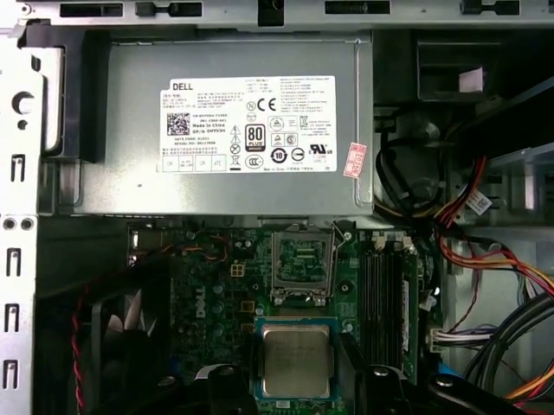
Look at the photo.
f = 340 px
depth of the green motherboard near [215, 294]: 11 inches
dist the green motherboard near [215, 294] to the single open socket near [301, 259]: 3 inches
true distance the spot at [261, 97] to the spot at [183, 249]: 7 inches
